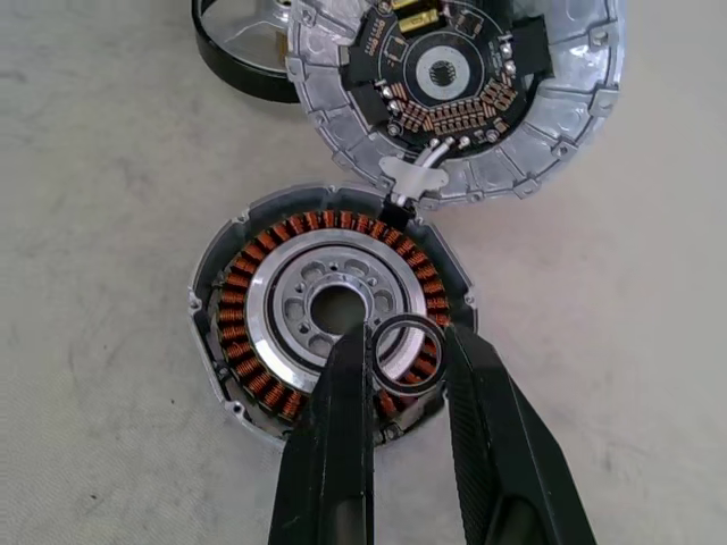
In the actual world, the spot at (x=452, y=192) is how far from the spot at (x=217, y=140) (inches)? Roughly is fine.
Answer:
4 inches.
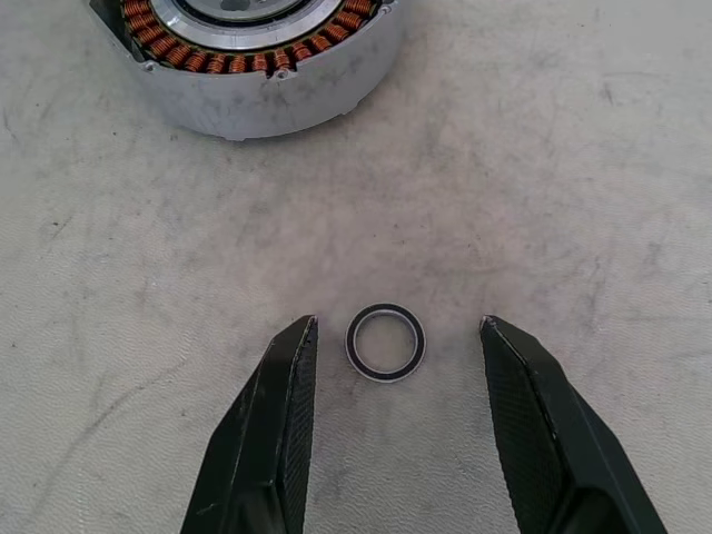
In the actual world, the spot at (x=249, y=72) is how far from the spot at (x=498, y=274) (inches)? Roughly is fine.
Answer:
3 inches.
